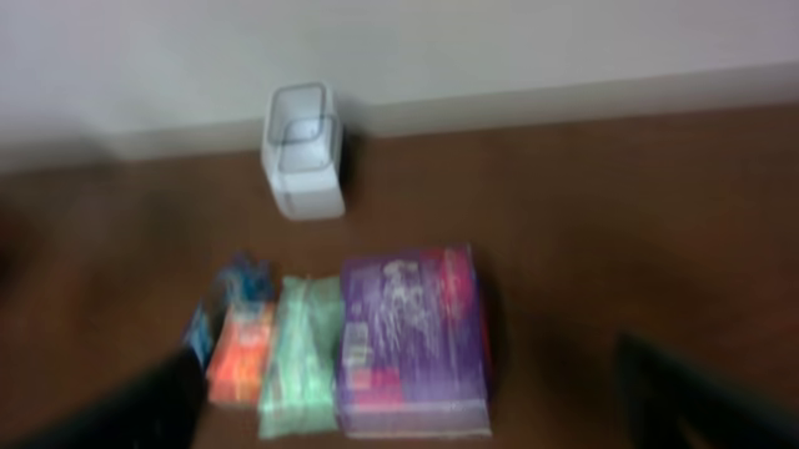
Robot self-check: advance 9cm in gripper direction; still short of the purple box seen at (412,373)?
Yes.
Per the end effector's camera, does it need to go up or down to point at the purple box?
down
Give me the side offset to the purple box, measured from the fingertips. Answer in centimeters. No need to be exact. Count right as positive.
1
